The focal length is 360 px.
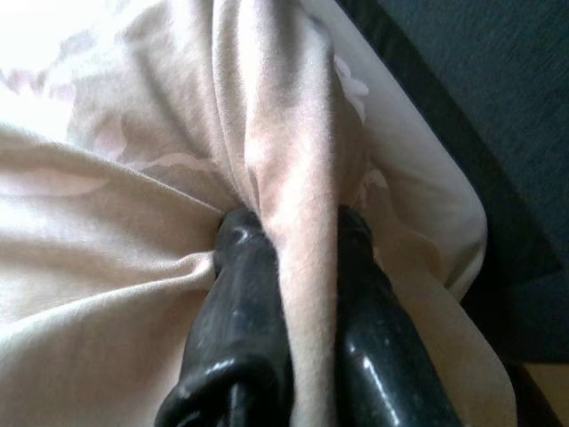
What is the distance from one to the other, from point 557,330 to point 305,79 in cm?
29.0

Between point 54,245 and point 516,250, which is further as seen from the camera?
point 516,250

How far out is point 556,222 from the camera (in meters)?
0.223

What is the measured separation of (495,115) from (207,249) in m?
0.233

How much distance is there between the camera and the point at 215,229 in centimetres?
9.2

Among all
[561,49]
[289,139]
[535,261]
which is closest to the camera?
[289,139]

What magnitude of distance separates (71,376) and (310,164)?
0.205 ft

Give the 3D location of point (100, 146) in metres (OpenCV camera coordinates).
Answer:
(-0.050, -0.016, 0.096)

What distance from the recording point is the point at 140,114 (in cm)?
10.2

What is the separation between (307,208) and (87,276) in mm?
58

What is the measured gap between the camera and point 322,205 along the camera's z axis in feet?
0.198

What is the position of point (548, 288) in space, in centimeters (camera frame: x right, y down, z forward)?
(18.6, 5.8, 24.7)

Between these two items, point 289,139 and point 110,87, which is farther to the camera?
point 110,87

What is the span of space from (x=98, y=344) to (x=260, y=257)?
0.041 meters

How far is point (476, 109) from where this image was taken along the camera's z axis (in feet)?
0.835

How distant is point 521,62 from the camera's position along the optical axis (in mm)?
209

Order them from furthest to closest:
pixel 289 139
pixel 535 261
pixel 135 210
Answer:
pixel 535 261
pixel 135 210
pixel 289 139

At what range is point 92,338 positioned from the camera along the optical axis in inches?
2.85

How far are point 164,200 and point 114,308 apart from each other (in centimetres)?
2.9

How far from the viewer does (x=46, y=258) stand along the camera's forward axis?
3.40 inches

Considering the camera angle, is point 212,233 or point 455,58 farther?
point 455,58

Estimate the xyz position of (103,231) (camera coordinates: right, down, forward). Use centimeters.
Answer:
(-4.4, 0.6, 8.7)

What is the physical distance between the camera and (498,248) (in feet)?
0.900
